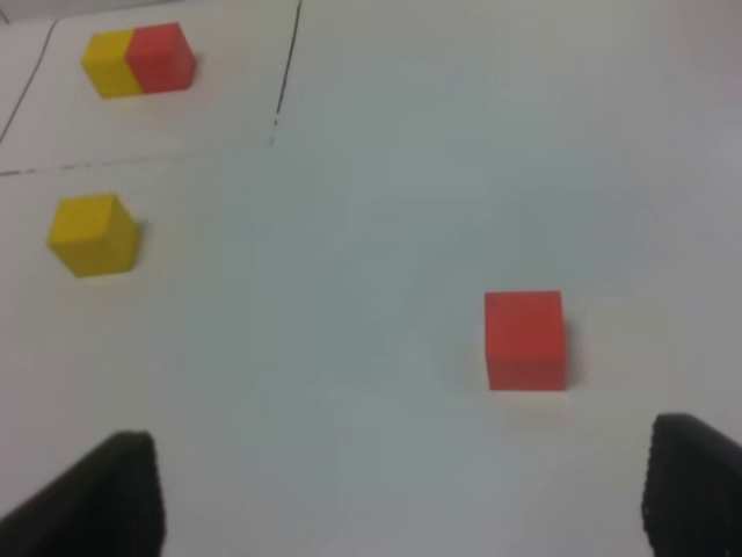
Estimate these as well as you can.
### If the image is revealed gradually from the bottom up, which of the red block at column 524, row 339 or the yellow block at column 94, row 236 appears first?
the red block

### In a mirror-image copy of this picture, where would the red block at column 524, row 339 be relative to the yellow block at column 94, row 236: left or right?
left

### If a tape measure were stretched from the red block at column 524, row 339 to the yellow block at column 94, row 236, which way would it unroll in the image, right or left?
left

